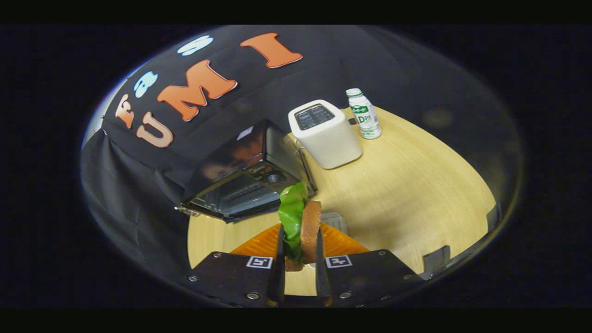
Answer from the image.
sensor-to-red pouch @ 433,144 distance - Not in frame
depth reading for the wooden table @ 407,185 - 26 cm
depth reading for the spot at 329,229 - 12 cm
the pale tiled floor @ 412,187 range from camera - Not in frame
depth to the spot at 337,126 - 29 cm
